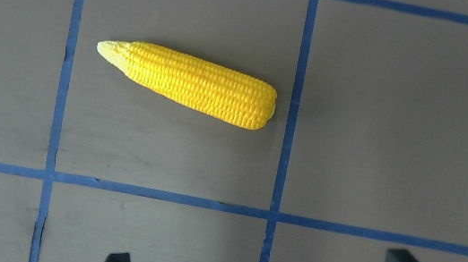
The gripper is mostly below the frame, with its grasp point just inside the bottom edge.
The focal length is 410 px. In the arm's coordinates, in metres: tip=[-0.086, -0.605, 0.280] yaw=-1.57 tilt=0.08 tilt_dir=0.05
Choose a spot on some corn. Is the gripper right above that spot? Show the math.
Corn: pixel (224, 93)
Spot straight below the gripper: (235, 161)
Error right in the picture ≈ -0.011 m
Error up in the picture ≈ 0.071 m
Picture right, in the arm's axes = (cos(yaw), sin(yaw)) = (cos(-1.57), sin(-1.57)) = (0.001, -1.000)
Picture up, in the arm's axes = (-sin(yaw), cos(yaw)) = (1.000, 0.001)
Move = error right · picture right + error up · picture up = -0.011 · (0.001, -1.000) + 0.071 · (1.000, 0.001) = (0.071, 0.011) m
New position = tip + move = (-0.086, -0.605) + (0.071, 0.011) = (-0.015, -0.594) m
Distance to move = √(0.071² + 0.011²) = 0.072 m
Lined up (within 0.02 m)? 0.072 ≥ 0.02, so no
